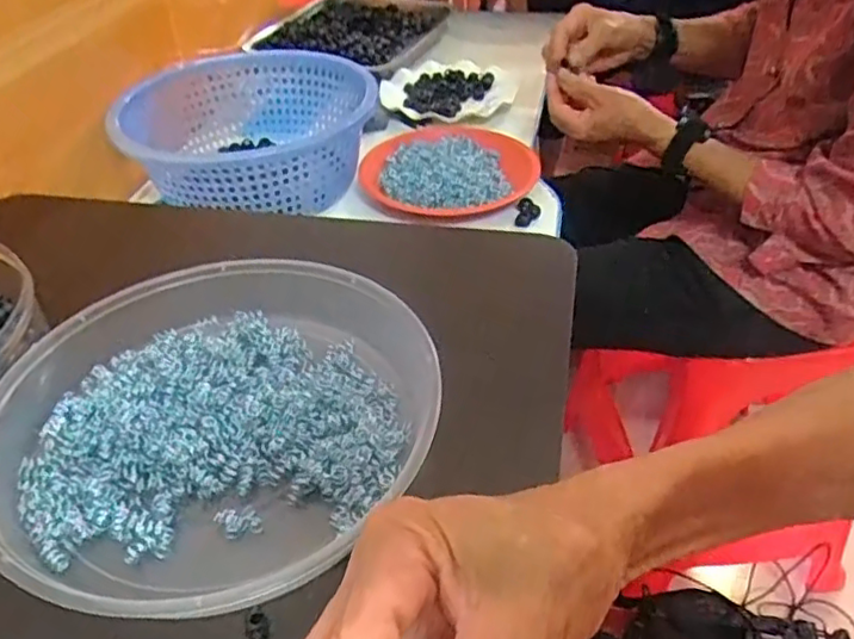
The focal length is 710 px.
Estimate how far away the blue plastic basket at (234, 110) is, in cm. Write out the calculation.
Opposite edges: (106, 118), (361, 137)
True size ≈ 28.7 cm
Size in pixels = √((361 - 106)² + (137 - 118)²) = 256 px
Depth = focal length × true size / size in pixels = 710 × 28.7 / 256 = 79.6 cm
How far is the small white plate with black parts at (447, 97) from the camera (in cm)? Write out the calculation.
Opposite edges: (379, 95), (517, 87)
True size ≈ 19.2 cm
Size in pixels = √((517 - 379)² + (95 - 87)²) = 138 px
Depth = focal length × true size / size in pixels = 710 × 19.2 / 138 = 98.8 cm
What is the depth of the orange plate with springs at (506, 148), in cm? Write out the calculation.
Opposite edges: (357, 173), (540, 172)
True size ≈ 20.4 cm
Size in pixels = √((540 - 357)² + (173 - 172)²) = 183 px
Depth = focal length × true size / size in pixels = 710 × 20.4 / 183 = 79.1 cm
